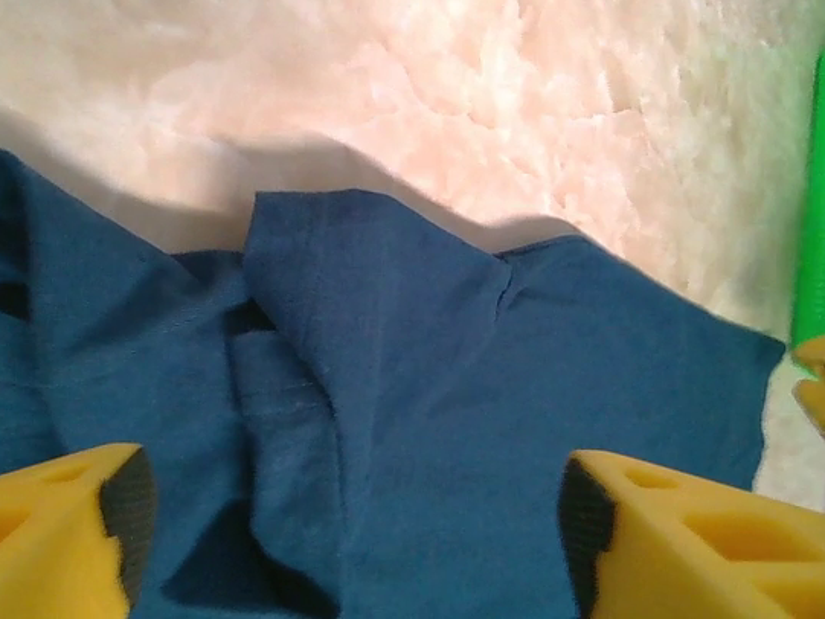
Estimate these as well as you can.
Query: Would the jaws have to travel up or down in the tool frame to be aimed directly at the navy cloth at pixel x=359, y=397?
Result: Down.
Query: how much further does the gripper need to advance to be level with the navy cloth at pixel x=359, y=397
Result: 8.5 cm.
